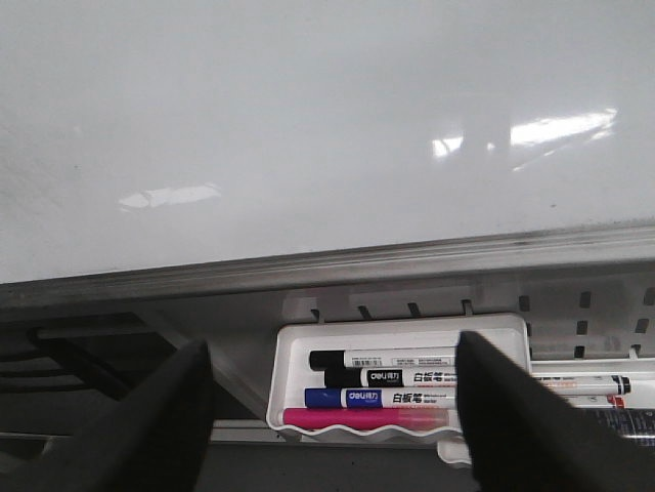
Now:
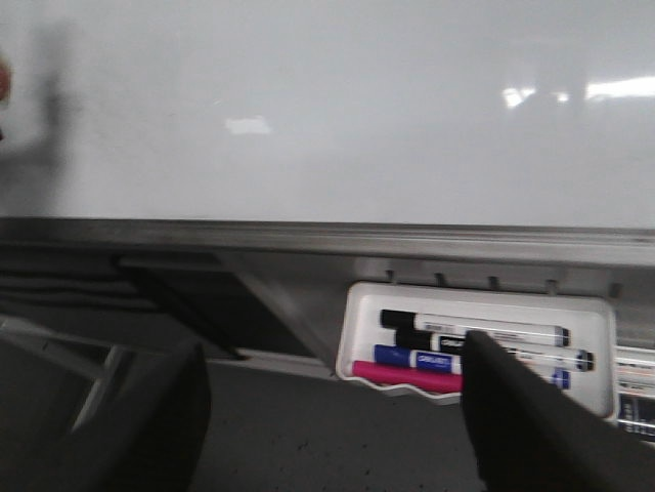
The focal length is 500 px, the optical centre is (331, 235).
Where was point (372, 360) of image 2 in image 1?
[302, 405]
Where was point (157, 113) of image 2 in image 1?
[58, 168]
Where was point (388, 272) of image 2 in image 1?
[314, 311]
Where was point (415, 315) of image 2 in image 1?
[343, 352]
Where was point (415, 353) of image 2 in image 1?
[344, 391]
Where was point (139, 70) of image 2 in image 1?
[38, 128]
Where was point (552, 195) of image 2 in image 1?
[436, 210]
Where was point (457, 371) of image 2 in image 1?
[389, 403]
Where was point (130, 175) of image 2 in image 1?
[34, 235]
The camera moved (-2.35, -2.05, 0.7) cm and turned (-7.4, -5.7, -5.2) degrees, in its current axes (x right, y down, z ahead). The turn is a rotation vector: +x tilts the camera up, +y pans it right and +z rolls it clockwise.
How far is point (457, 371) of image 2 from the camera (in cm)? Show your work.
Match in image 1: (389, 403)
Lens distortion: small
With the camera's turn undone = (389, 403) rotated by (7.4, 5.7, 5.2) degrees = (425, 342)
Shift in x = 425 − 457 = -32 px
Pixels from centre = 425 − 331 = 94 px
Depth = (focal length × move right − pixels from centre × move ahead) ÷ shift = (500 × (-2.35) − 94 × 0.7) ÷ (-32) = (-1175 − 65.8) ÷ (-32) = -1240.8 ÷ (-32) = 38.8 cm
